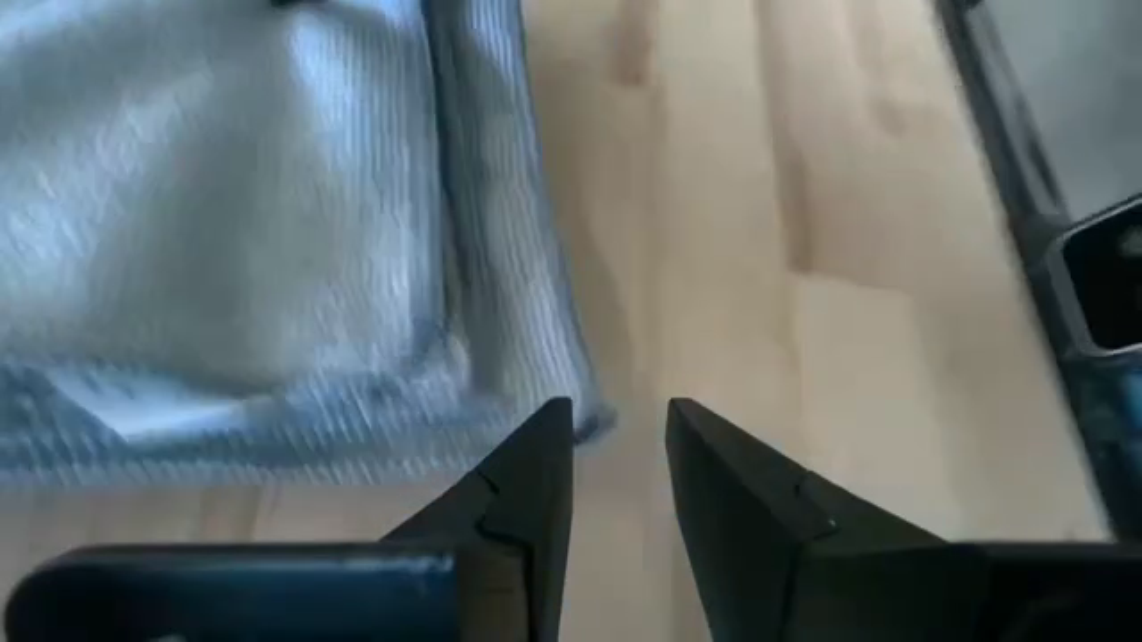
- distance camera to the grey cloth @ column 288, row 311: 11.9 cm
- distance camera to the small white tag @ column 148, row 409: 10.5 cm
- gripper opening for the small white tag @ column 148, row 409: 1.1 cm
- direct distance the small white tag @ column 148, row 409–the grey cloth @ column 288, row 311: 3.0 cm
